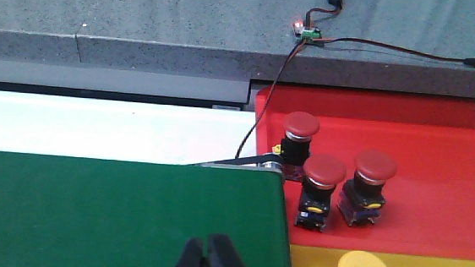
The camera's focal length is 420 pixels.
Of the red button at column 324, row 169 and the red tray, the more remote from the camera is the red tray.
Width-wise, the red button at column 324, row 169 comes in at 3.7 cm.
